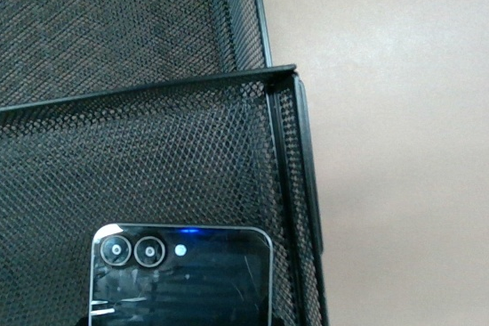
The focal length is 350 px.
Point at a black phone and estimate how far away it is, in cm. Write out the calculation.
Pixel: (180, 316)
Edge pixels: (89, 320), (270, 322)
Apparent span = √((270 - 89)² + (322 - 320)²) = 181 px
Physical span ≈ 7.2 cm
Depth = focal length · physical span / apparent span = 350 · 7.2 / 181 = 13.9 cm
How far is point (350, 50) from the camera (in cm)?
29.2
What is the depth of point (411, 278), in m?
0.331
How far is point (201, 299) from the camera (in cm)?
13.6
